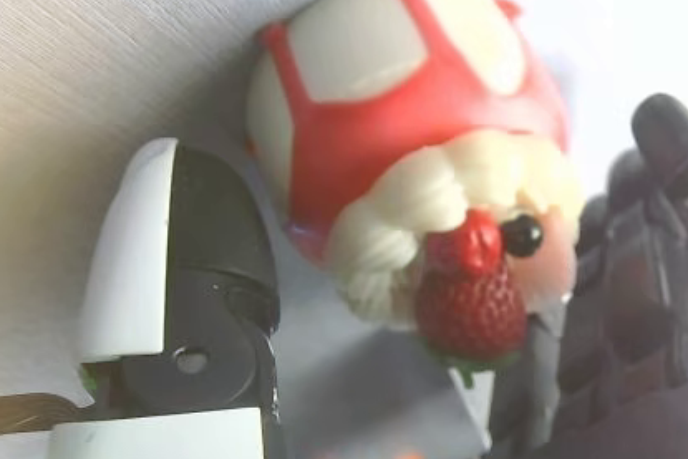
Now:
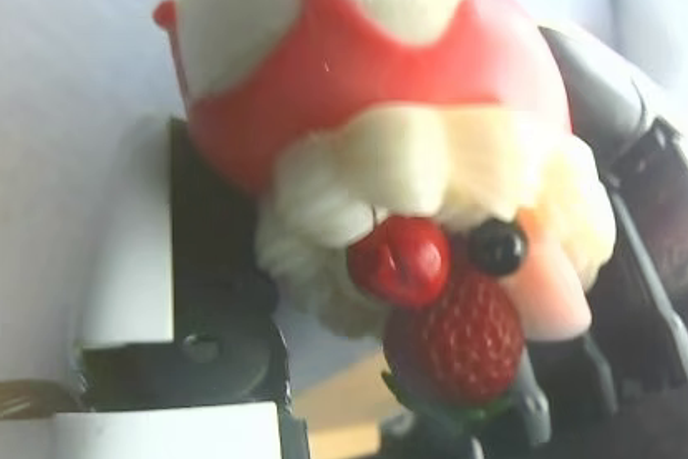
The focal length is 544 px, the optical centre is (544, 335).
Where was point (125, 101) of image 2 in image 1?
[315, 306]
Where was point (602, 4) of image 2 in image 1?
out of view
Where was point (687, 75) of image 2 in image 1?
out of view
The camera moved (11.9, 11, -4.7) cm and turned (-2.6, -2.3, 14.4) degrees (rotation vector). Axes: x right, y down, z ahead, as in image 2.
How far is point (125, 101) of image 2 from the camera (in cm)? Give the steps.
In image 1: (315, 306)
Lens distortion: small
Without the rotation = (315, 306) rotated by (2.6, 2.3, -14.4) degrees = (337, 336)
Disparity in y = 336 − 101 = 235 px
Pixels from centre = 336 − 335 = 1 px
Depth = (focal length × move down − pixels from centre × move ahead) ÷ disparity = (544 × 11 − 1 × (-4.7)) ÷ 235 = (5984 − (-4.7)) ÷ 235 = 5988.7 ÷ 235 = 25.5 cm
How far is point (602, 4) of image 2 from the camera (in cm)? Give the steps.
In image 1: out of view, so can't triangulate
Depth by eye ≈ 43.7 cm
